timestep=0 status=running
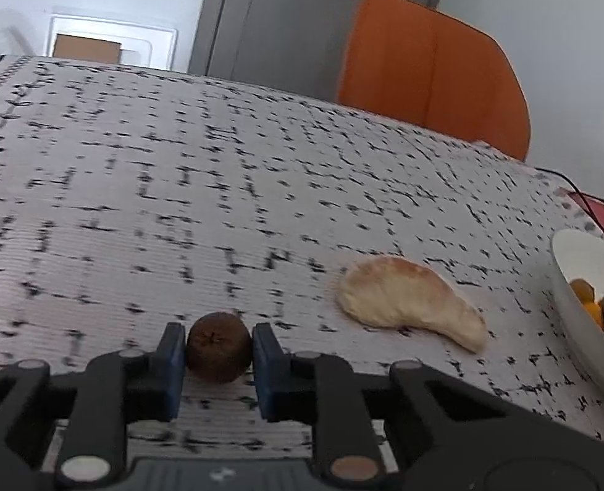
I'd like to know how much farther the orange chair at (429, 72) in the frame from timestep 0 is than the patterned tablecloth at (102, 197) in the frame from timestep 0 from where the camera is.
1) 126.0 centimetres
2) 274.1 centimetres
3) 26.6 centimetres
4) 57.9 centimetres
4) 57.9 centimetres

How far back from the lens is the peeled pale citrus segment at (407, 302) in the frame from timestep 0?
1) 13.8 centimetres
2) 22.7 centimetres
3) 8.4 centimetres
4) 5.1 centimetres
2) 22.7 centimetres

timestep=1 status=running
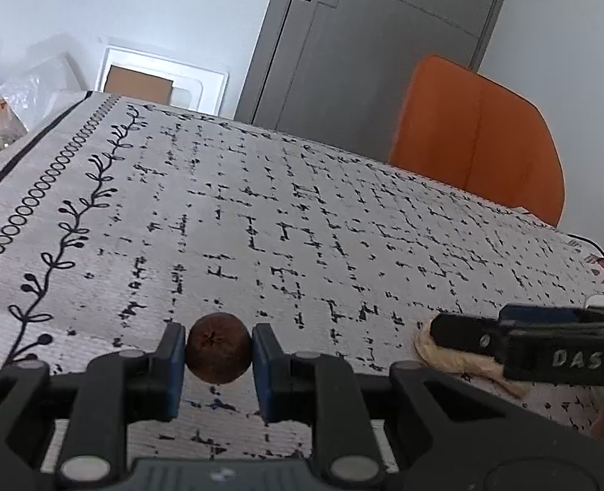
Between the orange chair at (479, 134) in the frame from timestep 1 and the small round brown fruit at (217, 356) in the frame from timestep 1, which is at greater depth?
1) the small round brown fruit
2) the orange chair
2) the orange chair

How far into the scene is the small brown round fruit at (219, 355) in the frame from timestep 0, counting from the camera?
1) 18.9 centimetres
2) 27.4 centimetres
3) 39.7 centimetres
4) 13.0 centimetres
4) 13.0 centimetres

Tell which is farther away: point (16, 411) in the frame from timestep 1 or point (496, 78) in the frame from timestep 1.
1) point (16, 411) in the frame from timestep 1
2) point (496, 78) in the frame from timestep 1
2) point (496, 78) in the frame from timestep 1

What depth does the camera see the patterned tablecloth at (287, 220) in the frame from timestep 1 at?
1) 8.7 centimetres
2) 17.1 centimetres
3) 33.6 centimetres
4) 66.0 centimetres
3) 33.6 centimetres

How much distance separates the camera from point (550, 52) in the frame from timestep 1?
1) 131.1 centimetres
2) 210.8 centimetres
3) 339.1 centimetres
1) 131.1 centimetres

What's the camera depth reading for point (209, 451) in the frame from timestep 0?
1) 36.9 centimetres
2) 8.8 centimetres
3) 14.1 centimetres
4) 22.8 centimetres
3) 14.1 centimetres

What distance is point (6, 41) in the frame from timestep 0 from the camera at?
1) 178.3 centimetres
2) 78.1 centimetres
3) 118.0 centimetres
3) 118.0 centimetres

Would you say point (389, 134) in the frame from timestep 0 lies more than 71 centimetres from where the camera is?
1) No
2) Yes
1) No

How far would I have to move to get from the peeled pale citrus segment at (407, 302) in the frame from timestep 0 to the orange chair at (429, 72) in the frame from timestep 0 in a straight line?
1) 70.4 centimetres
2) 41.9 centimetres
1) 70.4 centimetres

